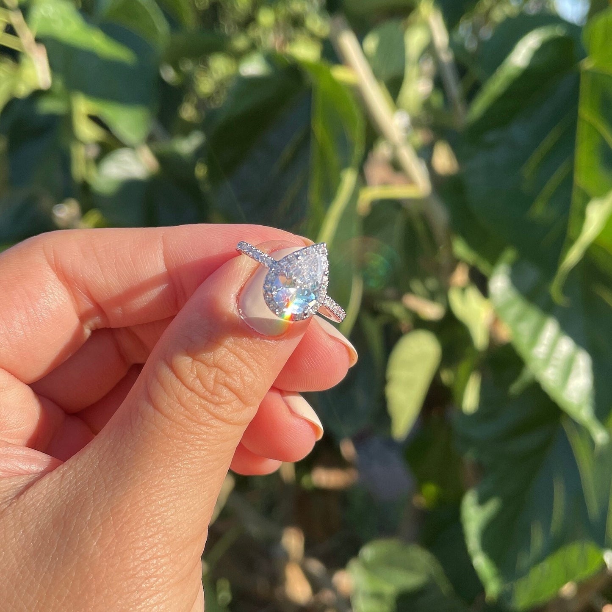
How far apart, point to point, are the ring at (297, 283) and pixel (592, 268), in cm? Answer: 9
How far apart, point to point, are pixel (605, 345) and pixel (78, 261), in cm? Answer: 11
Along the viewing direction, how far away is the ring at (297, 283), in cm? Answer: 12
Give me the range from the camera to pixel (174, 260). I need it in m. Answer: 0.15
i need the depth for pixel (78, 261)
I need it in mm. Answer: 152
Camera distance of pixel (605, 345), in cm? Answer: 18
